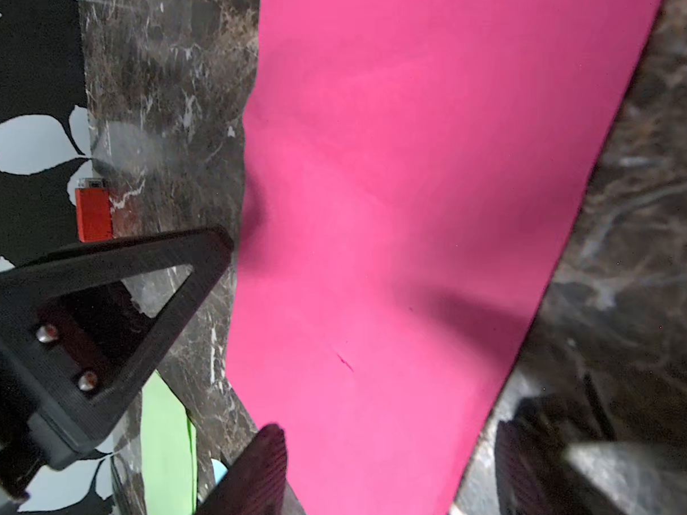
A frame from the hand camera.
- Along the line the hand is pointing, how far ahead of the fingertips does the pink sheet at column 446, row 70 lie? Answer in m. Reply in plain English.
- Roughly 0.045 meters.
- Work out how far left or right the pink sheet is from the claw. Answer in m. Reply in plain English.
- 0.015 meters to the right.
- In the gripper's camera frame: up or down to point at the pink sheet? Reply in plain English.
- The answer is up.
